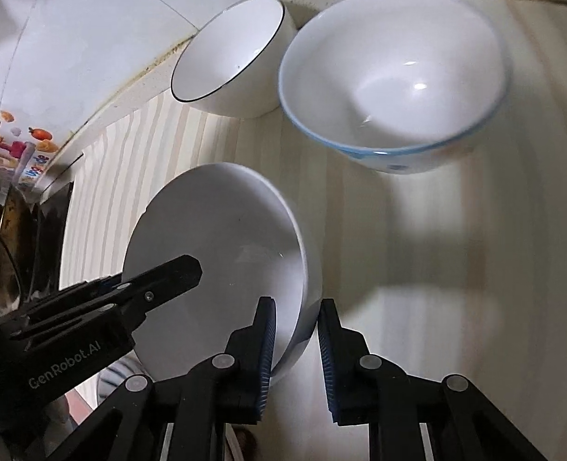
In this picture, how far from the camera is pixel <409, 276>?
About 14.2 centimeters
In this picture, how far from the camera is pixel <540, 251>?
About 10.5 centimeters
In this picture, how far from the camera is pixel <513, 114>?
About 12.0 centimeters
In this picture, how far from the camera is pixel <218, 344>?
About 16.3 centimeters
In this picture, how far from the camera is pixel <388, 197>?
About 15.6 centimeters
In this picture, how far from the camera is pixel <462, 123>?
About 13.8 centimeters
